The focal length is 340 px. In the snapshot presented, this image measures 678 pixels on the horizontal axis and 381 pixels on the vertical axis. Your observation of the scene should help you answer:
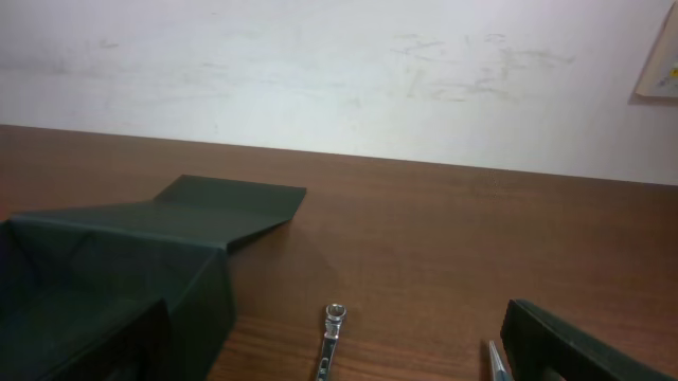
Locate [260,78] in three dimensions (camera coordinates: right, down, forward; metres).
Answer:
(-0.135, -0.197, 0.610)

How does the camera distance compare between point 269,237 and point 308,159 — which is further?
point 308,159

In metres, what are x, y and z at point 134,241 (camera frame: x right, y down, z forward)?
(-0.168, 0.044, 0.285)

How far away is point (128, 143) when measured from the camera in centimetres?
65.9

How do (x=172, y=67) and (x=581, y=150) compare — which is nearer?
(x=581, y=150)

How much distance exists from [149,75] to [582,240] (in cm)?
74.3

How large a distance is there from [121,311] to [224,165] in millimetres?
320

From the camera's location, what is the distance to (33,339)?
0.278 m

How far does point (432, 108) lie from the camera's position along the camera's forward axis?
0.592 metres

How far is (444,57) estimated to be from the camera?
21.64 inches

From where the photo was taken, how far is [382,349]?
0.286 metres

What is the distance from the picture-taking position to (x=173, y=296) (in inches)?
12.01

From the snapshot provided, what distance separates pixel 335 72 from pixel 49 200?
1.527 feet

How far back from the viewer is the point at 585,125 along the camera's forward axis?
562mm

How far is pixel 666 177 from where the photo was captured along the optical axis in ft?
1.882

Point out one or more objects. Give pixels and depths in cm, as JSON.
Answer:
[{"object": "silver wrench", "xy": [332, 333], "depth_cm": 29.7}]

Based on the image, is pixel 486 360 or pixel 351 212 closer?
pixel 486 360

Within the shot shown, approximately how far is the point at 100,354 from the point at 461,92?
0.597 meters
